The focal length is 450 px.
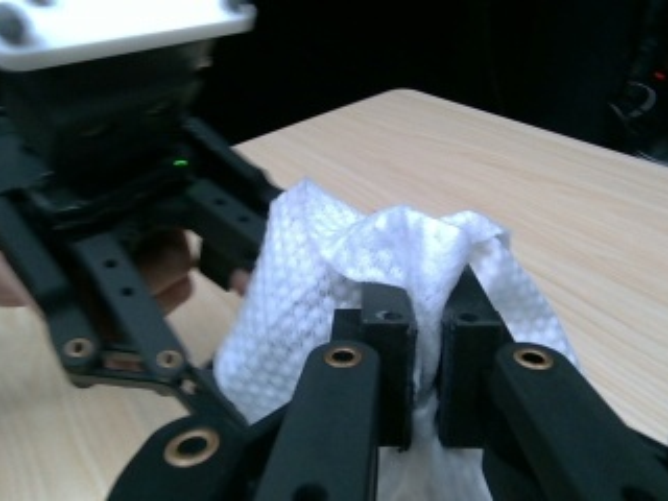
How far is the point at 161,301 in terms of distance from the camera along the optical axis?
19.3cm

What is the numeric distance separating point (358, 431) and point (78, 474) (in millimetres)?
243

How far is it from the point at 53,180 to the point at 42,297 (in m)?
0.035

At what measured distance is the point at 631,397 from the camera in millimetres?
235

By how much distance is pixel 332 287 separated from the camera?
0.096m

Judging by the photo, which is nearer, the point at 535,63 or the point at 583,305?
the point at 583,305

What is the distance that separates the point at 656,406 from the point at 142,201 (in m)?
0.266

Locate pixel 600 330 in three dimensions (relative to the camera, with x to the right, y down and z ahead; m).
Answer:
(0.168, 0.051, 0.273)

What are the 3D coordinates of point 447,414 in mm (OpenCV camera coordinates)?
(20, 29, 78)

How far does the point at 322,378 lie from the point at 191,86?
0.338 ft

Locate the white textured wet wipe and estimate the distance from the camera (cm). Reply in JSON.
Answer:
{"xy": [320, 272], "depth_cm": 9.8}

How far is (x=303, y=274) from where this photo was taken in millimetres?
99

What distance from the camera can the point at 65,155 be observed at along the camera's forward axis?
12.7cm

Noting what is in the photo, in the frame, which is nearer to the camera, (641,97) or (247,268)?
(247,268)

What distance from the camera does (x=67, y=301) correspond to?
127 millimetres

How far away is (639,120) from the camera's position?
5.125 ft

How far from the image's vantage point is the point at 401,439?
0.079 m

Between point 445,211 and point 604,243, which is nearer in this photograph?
point 604,243
